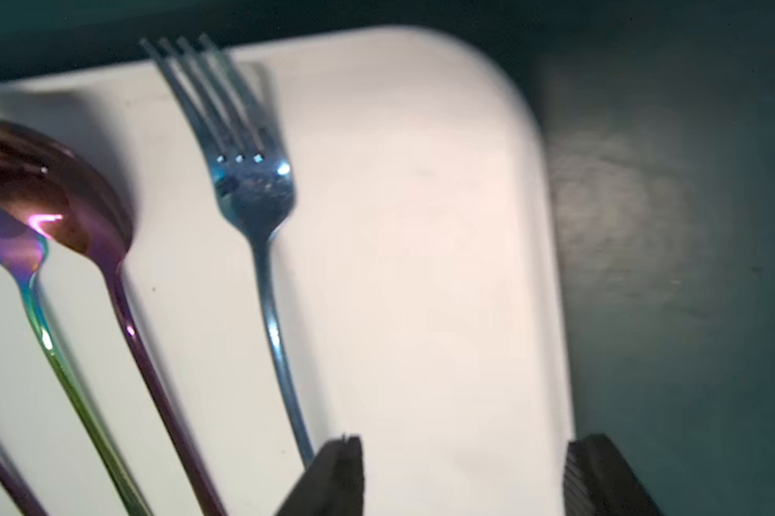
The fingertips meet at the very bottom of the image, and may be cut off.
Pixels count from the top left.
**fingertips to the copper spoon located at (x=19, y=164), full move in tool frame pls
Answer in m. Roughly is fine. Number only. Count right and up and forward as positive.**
[-0.12, 0.03, 0.06]

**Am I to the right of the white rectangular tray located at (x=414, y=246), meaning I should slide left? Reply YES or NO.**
YES

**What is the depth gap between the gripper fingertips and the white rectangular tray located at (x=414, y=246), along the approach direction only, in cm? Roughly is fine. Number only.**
7

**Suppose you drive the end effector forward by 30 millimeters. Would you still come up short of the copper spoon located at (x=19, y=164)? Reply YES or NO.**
YES

